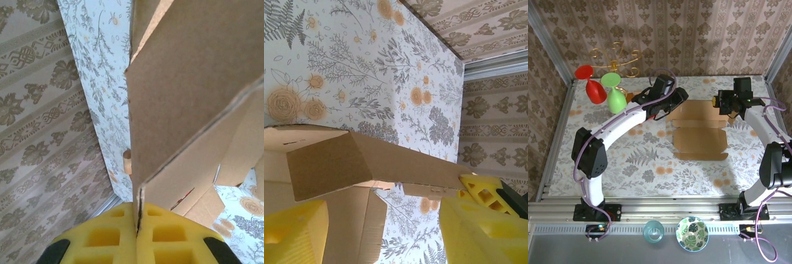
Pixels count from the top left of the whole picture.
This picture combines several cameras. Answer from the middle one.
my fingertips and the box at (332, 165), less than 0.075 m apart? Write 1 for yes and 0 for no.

1

